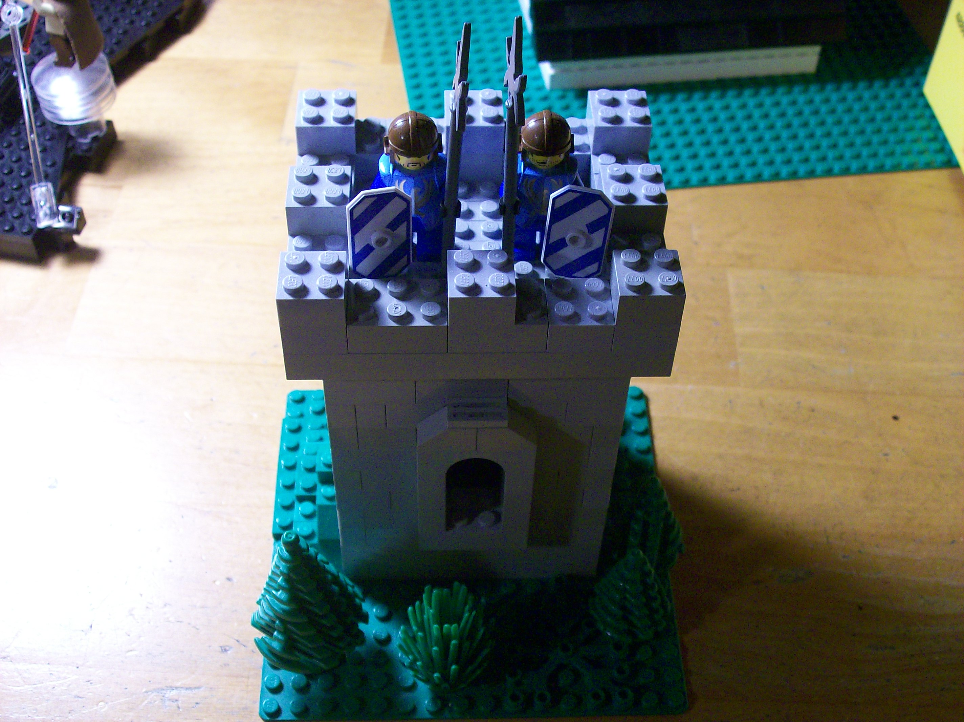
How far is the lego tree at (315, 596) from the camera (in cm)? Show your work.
Endpoints: (274, 557), (364, 640)
Physical size ≈ 3.5 cm
Size in the image = √((364 - 274)² + (640 - 557)²) = 122 px
Focal length ≈ 1250 px
Distance = focal length · physical size / size in the image = 1250 · 3.5 / 122 = 35.9 cm
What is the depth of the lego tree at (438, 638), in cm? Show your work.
Endpoints: (444, 588), (444, 694)
Physical size ≈ 3.1 cm
Size in the image = 694 - 588 = 106 px
Distance = focal length · physical size / size in the image = 1250 · 3.1 / 106 = 36.6 cm
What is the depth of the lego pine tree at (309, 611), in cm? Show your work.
Endpoints: (274, 558), (363, 641)
Physical size ≈ 3.5 cm
Size in the image = √((363 - 274)² + (641 - 558)²) = 122 px
Distance = focal length · physical size / size in the image = 1250 · 3.5 / 122 = 35.9 cm
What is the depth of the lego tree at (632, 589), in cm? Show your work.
Endpoints: (630, 549), (630, 643)
Physical size ≈ 2.8 cm
Size in the image = 643 - 549 = 94 px
Distance = focal length · physical size / size in the image = 1250 · 2.8 / 94 = 37.2 cm
